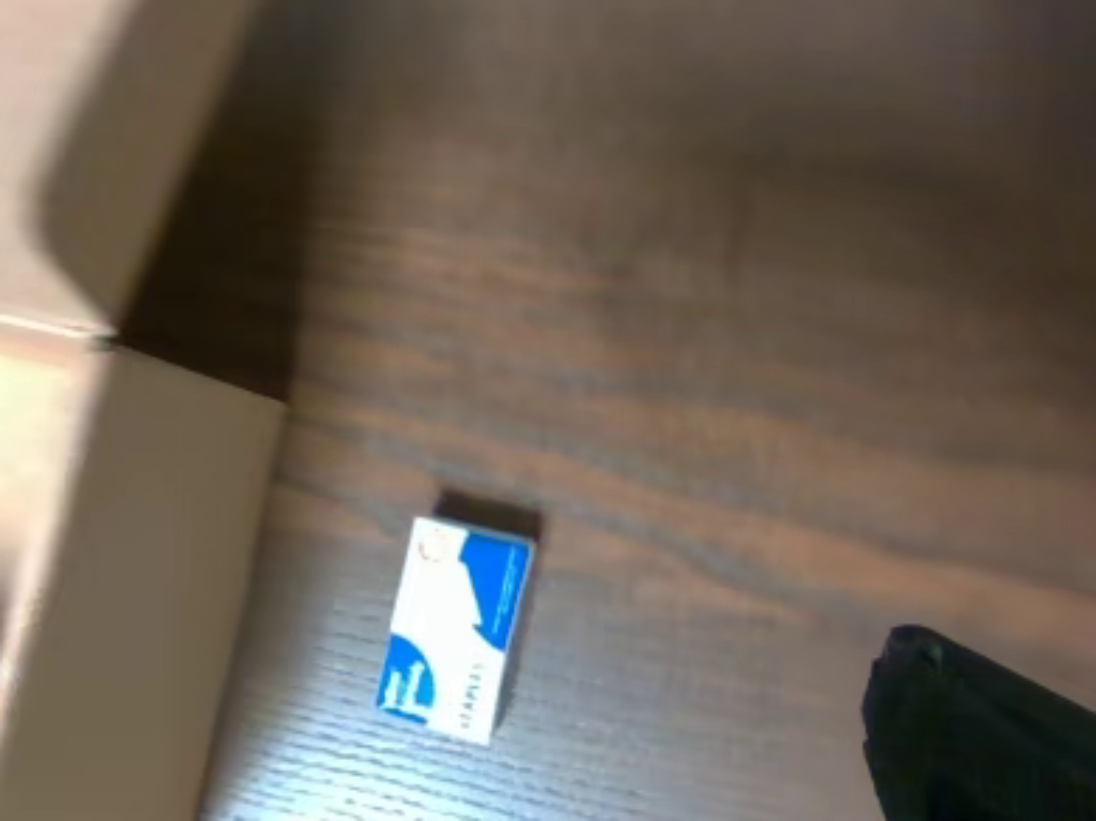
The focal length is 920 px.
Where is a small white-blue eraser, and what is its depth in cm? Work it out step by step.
Location: (459, 603)
Endpoints: (430, 730), (475, 529)
Size in the image = √((475 − 430)² + (730 − 529)²) = 206 px
True size ≈ 5.2 cm
Distance from the camera = focal length × true size ÷ size in the image = 920 × 5.2 ÷ 206 = 23.2 cm
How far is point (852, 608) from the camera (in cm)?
22.5
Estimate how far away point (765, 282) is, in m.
0.24
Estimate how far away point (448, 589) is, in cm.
23.4
